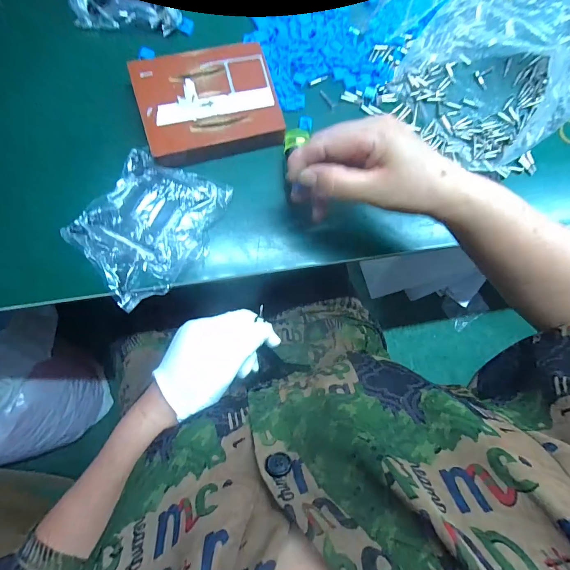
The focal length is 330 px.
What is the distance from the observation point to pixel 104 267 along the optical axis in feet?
1.07

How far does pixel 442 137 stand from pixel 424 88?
2.43 inches

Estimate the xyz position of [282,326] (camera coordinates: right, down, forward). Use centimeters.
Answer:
(-0.3, 6.4, 50.4)

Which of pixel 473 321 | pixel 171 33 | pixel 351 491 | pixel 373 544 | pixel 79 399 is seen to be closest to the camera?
pixel 373 544

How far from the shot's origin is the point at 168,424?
0.937 feet

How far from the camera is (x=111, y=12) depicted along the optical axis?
1.124ft

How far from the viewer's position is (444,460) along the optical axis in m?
0.19

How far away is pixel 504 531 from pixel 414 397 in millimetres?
90

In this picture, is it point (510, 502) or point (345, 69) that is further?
point (345, 69)

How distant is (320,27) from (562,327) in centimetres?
40.1

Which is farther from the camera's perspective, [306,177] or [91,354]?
[91,354]

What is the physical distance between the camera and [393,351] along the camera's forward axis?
1.15m

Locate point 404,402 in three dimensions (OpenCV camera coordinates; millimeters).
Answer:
(86, 85, 237)

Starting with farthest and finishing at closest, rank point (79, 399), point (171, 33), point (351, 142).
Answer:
point (79, 399) → point (171, 33) → point (351, 142)

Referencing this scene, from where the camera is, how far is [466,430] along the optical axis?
0.655ft

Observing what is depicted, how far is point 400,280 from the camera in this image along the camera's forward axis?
2.827 ft

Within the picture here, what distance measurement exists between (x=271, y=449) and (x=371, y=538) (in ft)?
0.28

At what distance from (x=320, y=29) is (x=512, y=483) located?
0.46 meters

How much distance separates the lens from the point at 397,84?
1.269 feet

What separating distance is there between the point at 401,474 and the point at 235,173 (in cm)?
30.4

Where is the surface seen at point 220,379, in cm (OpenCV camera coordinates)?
(-5.7, 8.3, 28.8)

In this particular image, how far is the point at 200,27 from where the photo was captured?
0.37 metres

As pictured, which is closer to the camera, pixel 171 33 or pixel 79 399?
pixel 171 33
